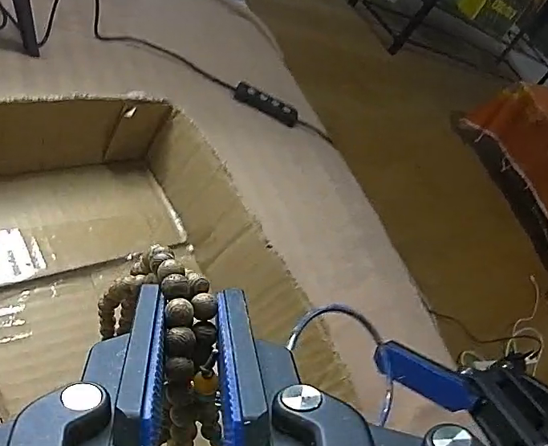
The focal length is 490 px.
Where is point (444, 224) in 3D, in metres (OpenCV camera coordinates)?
(0.449, 0.011, 1.248)

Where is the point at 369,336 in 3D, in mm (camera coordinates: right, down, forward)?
(79, 92, 391)

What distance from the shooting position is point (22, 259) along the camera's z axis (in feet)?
0.857

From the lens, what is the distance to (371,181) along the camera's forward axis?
3.869 feet

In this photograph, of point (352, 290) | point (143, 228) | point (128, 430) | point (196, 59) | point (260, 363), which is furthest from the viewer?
point (196, 59)

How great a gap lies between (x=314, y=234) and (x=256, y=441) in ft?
1.150

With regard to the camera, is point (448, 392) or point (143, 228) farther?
point (143, 228)

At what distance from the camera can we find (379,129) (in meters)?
1.367

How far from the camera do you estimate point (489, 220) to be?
1.412 m

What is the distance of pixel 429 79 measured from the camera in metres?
1.854

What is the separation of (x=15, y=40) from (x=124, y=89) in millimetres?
111

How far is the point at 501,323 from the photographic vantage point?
1.136 meters

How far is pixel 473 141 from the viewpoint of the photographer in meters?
1.643

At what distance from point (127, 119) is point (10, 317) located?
15.1cm

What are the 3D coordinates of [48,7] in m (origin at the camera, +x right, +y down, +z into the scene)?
(-0.217, -0.211, 0.416)

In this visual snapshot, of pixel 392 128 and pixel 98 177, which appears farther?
pixel 392 128

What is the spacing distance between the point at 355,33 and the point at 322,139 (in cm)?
136.4

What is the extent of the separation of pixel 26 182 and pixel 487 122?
5.305 feet

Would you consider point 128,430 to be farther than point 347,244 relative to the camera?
No

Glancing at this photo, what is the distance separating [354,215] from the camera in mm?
476

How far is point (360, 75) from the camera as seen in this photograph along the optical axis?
1.519 m

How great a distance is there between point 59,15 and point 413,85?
1.514 meters

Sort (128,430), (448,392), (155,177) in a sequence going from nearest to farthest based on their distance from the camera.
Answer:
(128,430), (448,392), (155,177)
